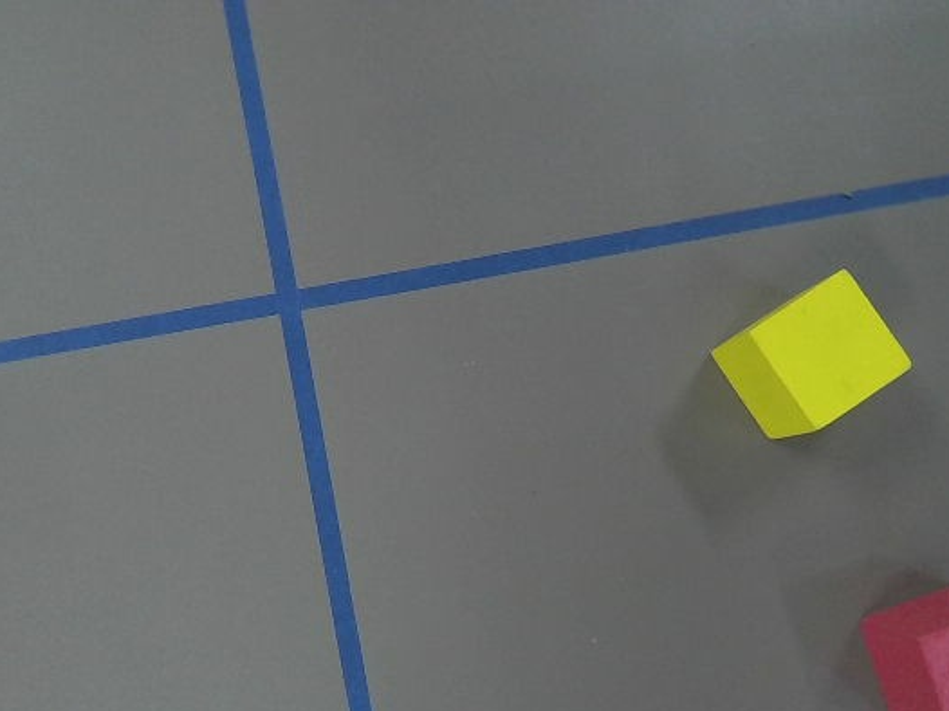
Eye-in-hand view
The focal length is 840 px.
will need to grip the yellow block at pixel (821, 352), how wide is it
Answer in metres. 0.065 m.
